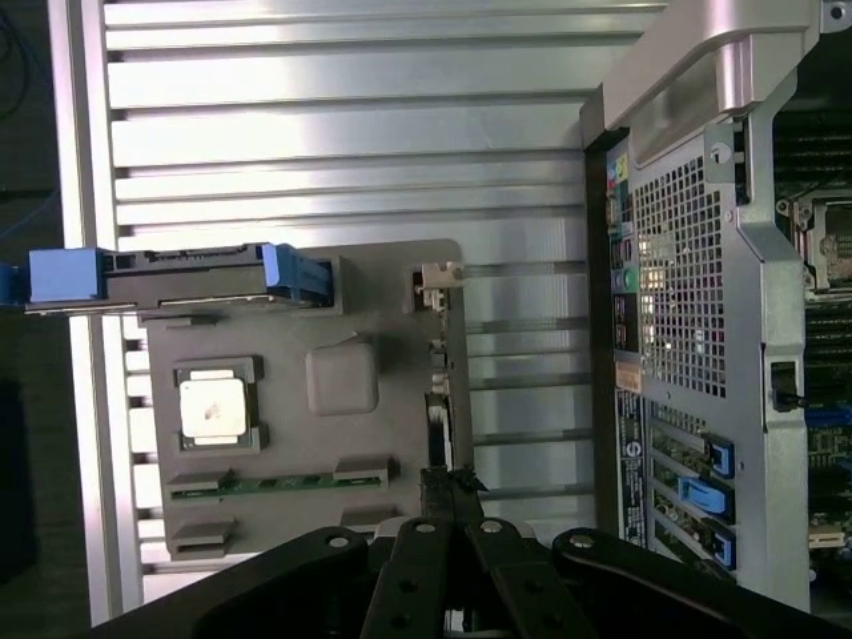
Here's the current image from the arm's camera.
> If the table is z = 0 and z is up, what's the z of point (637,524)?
about 0.6 inches
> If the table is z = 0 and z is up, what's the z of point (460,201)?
about 0.0 inches
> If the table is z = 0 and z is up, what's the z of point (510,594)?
about 11.4 inches
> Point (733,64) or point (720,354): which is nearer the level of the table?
point (720,354)
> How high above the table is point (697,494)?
about 5.1 inches
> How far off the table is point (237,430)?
about 0.9 inches
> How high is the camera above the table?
about 14.5 inches
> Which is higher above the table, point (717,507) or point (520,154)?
point (717,507)
